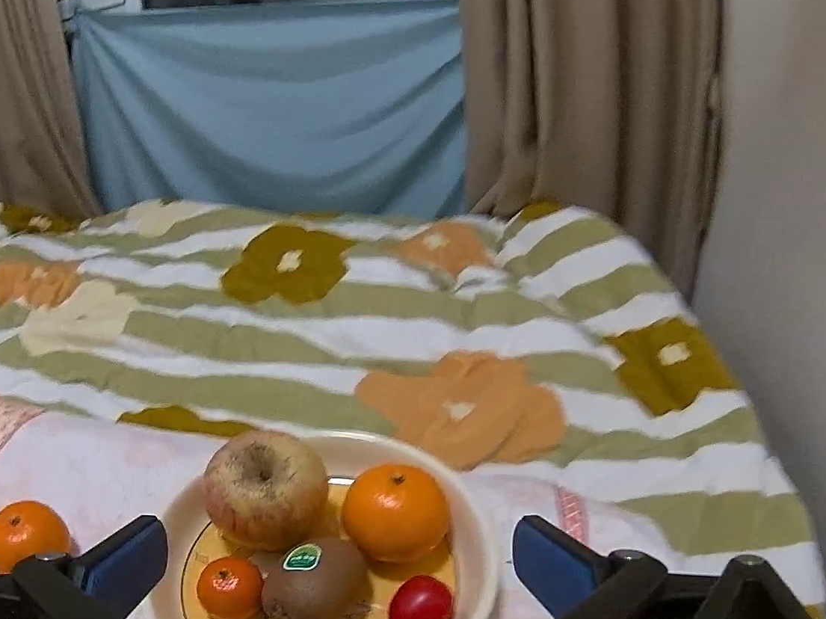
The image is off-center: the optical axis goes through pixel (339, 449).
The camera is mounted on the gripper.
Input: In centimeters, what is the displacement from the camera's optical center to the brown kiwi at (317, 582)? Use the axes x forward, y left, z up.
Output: [26.6, 0.9, -9.4]
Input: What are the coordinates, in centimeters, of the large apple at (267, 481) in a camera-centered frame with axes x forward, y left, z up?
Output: [30.3, 3.7, -4.8]
